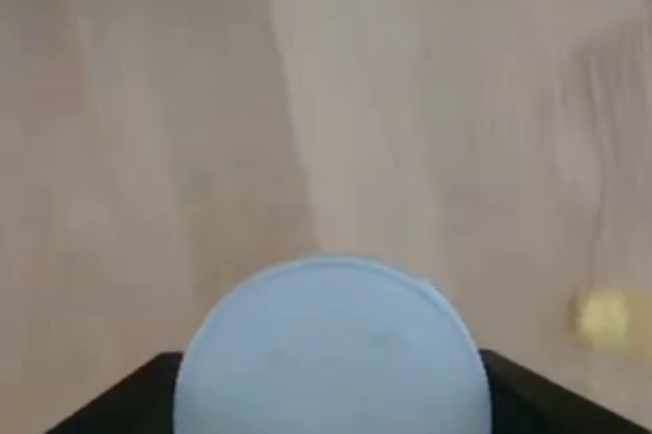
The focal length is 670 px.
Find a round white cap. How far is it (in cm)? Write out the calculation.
Position in the image: (332, 393)
Edge pixels: (175, 417), (490, 417)
Apparent size = 490 - 175 = 315 px
Actual size: about 4.4 cm
Depth = focal length * actual size / apparent size = 670 * 4.4 / 315 = 9.4 cm
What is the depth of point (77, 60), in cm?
24.5
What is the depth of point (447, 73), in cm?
25.0
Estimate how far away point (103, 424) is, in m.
0.077
